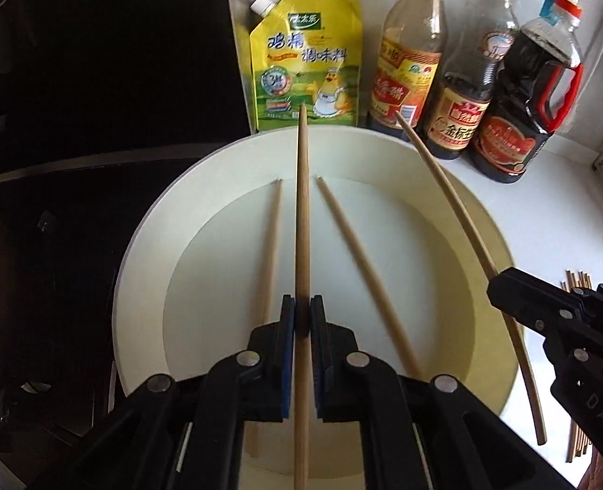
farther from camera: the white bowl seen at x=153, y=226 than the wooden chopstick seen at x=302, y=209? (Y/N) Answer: Y.
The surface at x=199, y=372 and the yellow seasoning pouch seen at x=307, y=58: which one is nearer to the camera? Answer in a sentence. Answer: From the camera's viewpoint, the closer of the surface at x=199, y=372 and the yellow seasoning pouch seen at x=307, y=58 is the surface at x=199, y=372.
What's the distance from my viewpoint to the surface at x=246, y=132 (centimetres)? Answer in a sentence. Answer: The z-distance from the camera to the surface at x=246, y=132 is 30.5 centimetres.
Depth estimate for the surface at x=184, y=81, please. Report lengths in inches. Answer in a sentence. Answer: The depth of the surface at x=184, y=81 is 9.3 inches.
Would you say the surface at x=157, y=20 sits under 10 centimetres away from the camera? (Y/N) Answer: N.
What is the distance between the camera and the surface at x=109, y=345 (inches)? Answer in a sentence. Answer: The distance between the lens and the surface at x=109, y=345 is 8.4 inches.
